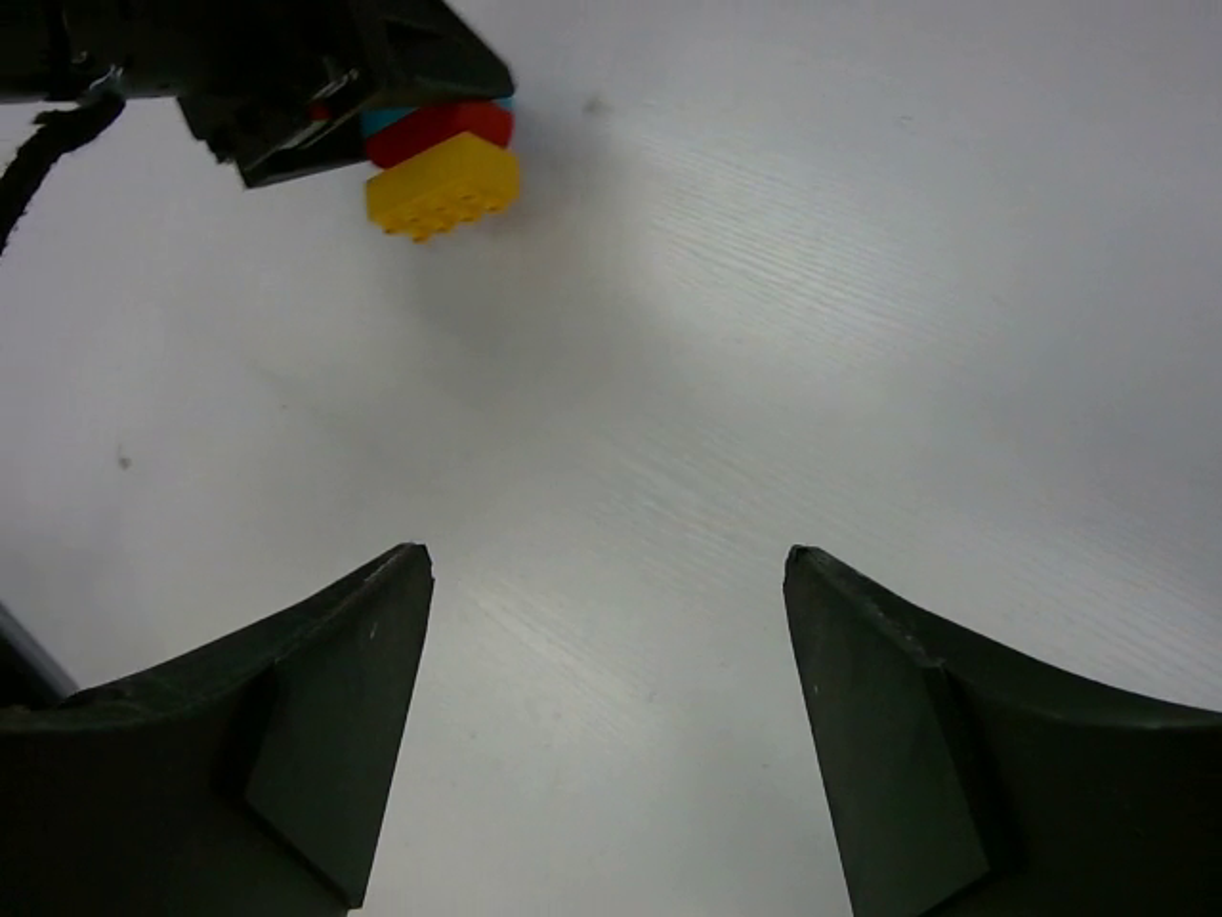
[request] Is the yellow brick at [464, 180] thinner than 0.6 inches in width? Write 1 for yes and 0 for no.
[reply] 0
[request] In the wrist camera's frame, what's the left/right, up/down and forward/back translation from the yellow brick at [464, 180] to the red lego at [417, 132]? Use inches.
[reply] Left: 0.9 inches, then up: 1.0 inches, then forward: 0.5 inches.
